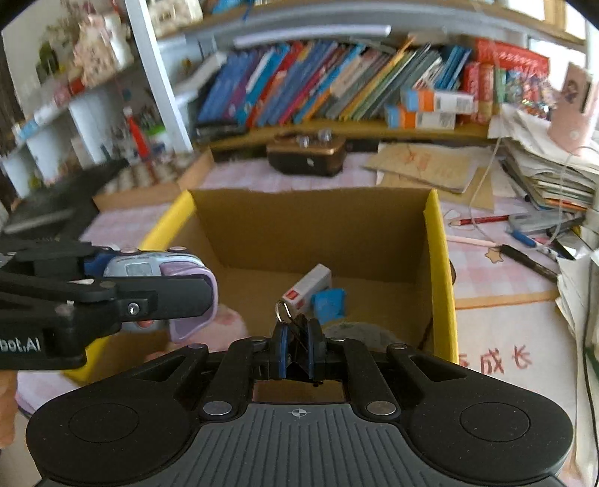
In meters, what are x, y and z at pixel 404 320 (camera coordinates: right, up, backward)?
(0.099, -0.059, -0.252)

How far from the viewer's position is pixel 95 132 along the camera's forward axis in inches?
25.71

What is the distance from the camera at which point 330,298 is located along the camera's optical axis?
0.252m

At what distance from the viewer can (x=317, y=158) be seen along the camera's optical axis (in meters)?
0.430

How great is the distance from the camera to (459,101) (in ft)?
1.363

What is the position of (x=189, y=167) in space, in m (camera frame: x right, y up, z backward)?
(-0.213, 0.174, -0.485)

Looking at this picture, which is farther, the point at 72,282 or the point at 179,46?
the point at 179,46

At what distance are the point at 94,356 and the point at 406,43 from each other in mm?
646

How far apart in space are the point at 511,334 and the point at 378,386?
24.4 cm

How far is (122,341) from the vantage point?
18.6 cm

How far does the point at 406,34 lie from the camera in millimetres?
400

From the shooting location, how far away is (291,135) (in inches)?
18.43

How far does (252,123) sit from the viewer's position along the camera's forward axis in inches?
22.68

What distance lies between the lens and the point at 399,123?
0.479 meters

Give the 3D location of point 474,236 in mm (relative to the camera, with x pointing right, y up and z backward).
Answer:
(221, 28, -308)

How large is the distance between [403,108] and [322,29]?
0.222 m

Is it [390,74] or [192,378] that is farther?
[390,74]

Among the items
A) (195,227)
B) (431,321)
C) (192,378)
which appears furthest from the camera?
(195,227)

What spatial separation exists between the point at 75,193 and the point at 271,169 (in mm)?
584

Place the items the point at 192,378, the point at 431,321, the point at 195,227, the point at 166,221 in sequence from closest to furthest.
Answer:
the point at 192,378 < the point at 431,321 < the point at 166,221 < the point at 195,227

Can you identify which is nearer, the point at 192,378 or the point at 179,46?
the point at 192,378

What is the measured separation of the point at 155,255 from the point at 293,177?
0.384m

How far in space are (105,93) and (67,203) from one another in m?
0.417
